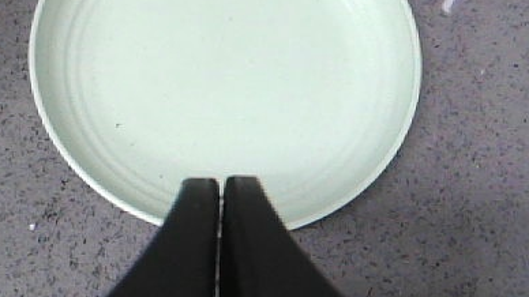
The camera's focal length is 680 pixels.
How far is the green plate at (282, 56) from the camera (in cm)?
34.2
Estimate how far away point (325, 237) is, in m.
0.332
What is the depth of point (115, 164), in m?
0.325
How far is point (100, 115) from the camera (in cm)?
34.1
